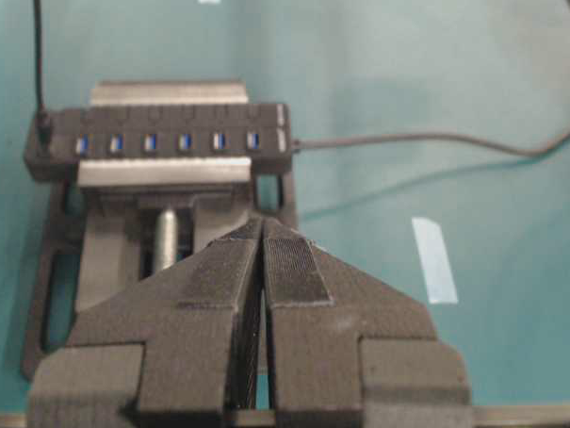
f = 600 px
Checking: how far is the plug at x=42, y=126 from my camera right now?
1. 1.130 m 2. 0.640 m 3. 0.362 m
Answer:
3
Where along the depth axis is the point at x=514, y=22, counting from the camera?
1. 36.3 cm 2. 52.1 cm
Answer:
2
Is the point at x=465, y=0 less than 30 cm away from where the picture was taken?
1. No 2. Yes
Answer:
1
